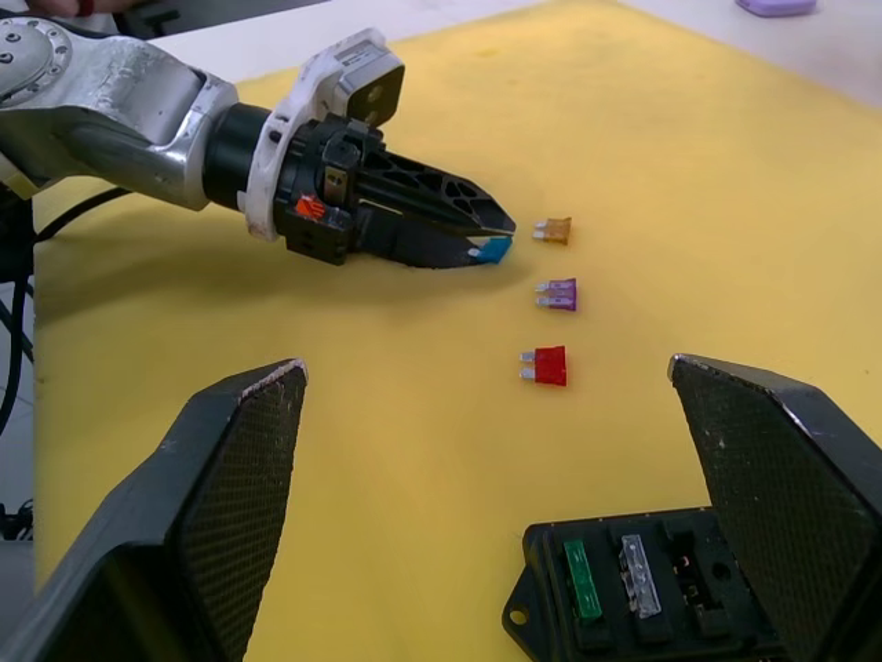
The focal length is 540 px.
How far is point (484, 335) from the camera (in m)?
0.254
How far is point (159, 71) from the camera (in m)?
0.243
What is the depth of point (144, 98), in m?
0.238
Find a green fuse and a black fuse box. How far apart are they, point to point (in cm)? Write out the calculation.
Green fuse: pixel (582, 577), depth ≈ 15.9 cm
Black fuse box: pixel (615, 590), depth ≈ 15.8 cm
Gap across the image ≈ 1.0 cm
Depth gap = 15.9 - 15.8 = 0.1 cm
Total distance = sqrt(gap across the image^2 + depth gap^2) = sqrt(1.0^2 + 0.1^2) = 1.0 cm
